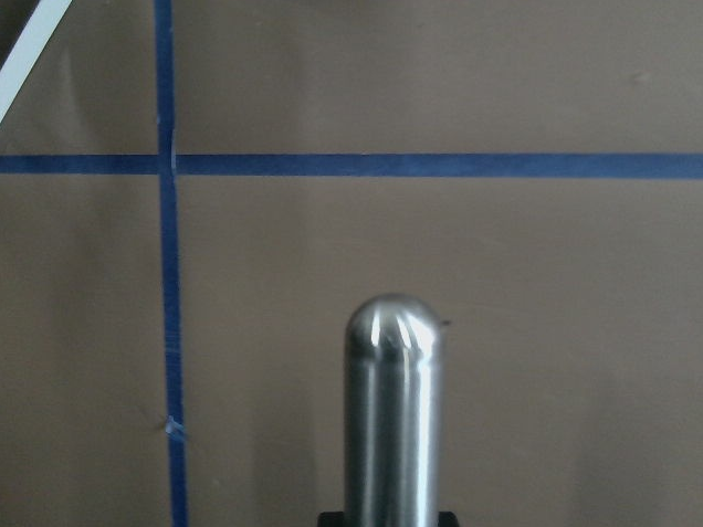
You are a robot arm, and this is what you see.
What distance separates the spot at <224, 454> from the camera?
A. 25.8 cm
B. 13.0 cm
A

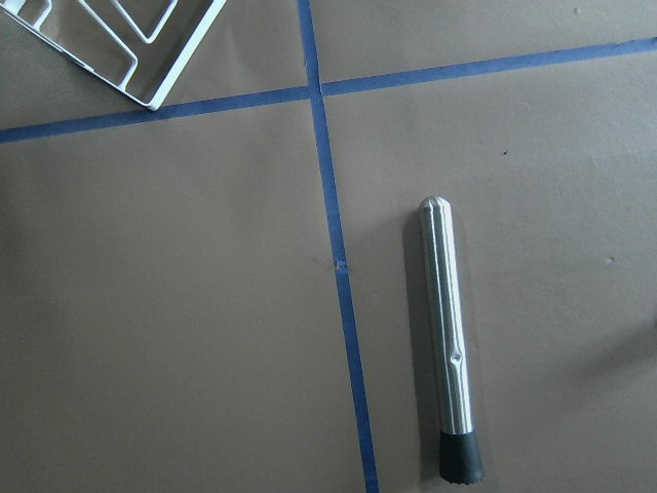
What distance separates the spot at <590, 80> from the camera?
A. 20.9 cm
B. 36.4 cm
B

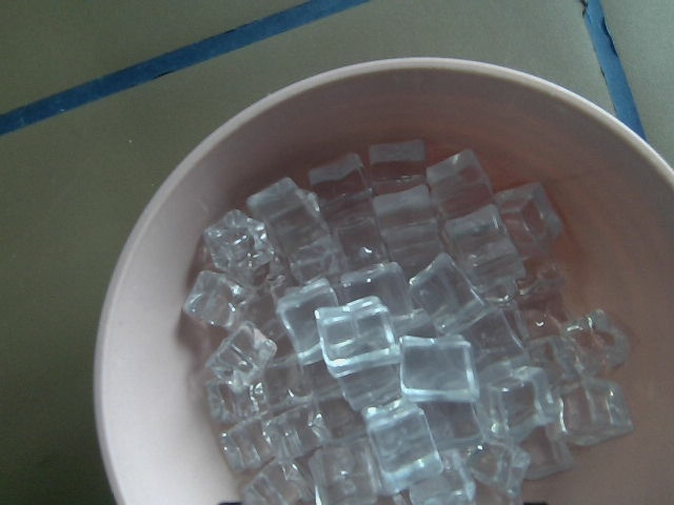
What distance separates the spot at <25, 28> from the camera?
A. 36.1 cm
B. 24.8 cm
B

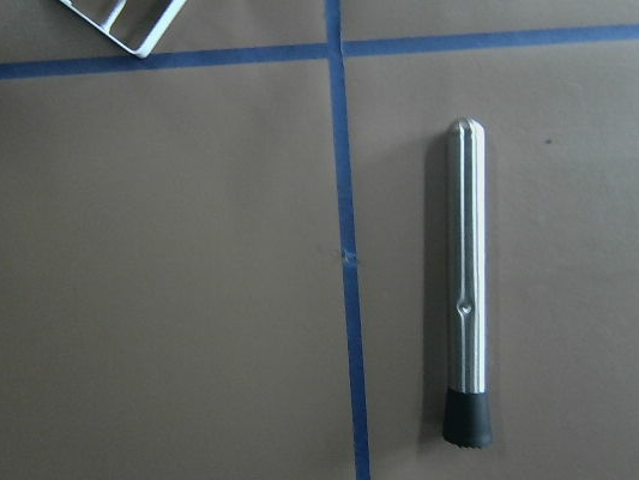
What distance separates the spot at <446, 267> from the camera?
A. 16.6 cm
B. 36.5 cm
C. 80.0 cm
B

